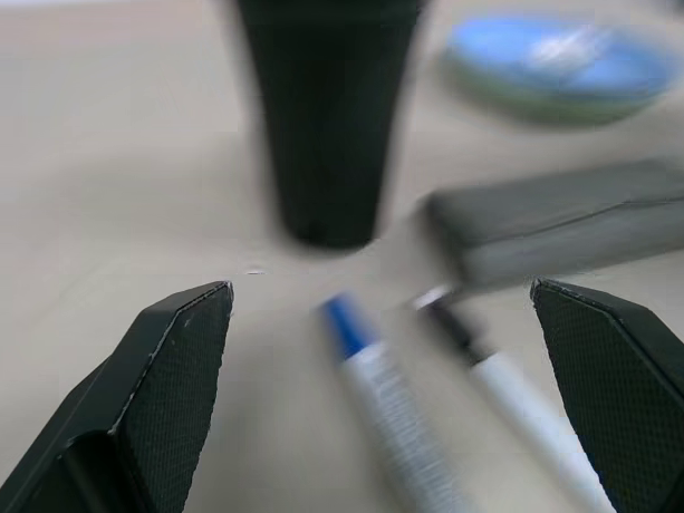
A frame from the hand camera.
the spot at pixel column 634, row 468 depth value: 6.6 centimetres.
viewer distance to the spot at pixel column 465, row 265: 20.4 centimetres.
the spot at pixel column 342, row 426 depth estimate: 16.0 centimetres.
